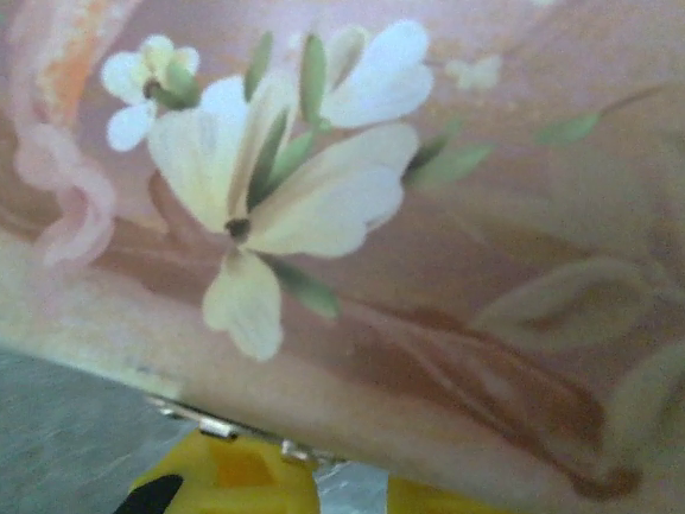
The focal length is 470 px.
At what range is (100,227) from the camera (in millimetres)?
76

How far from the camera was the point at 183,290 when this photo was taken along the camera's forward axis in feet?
0.238

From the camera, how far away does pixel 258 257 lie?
0.070 metres

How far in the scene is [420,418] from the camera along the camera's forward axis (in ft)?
0.198

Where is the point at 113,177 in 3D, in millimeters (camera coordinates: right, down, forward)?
(-38, -13, 78)

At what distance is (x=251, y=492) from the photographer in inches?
2.43

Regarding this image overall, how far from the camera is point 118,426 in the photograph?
170 millimetres

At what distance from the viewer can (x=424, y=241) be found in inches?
2.50

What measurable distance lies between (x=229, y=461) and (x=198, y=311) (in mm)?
22

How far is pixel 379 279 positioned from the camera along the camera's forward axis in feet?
0.212

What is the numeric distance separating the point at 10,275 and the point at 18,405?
0.460 ft

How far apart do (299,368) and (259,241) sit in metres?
0.020

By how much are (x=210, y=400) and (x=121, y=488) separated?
132 millimetres

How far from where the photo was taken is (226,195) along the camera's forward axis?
0.244 ft

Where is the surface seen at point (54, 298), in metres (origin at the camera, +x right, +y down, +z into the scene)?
(-0.046, 0.007, 0.076)

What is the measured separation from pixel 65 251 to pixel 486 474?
71mm

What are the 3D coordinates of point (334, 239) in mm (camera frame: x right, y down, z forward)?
(-1, -3, 67)

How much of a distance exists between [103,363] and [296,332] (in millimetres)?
32
